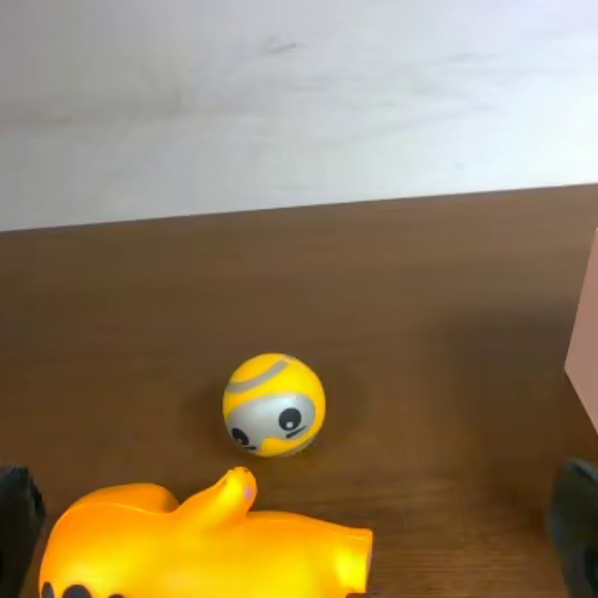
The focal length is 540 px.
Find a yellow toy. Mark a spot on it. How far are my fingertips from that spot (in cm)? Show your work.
Where the fingertips would meet: pixel (293, 491), depth ~ 9.5 cm
Yellow toy: pixel (135, 548), depth ~ 21.3 cm
Ahead = object depth - fingertip depth = 21.3 - 9.5 = 11.8 cm
Right of the fingertips ~ -6.4 cm
Down from the fingertips ~ 6.5 cm
Total distance = sqrt(ahead**2 + right**2 + down**2) = sqrt(11.8**2 + (-6.4)**2 + 6.5**2) = 14.9 cm
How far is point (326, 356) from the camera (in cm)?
39.1
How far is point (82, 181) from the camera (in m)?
0.616
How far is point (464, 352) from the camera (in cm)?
37.8
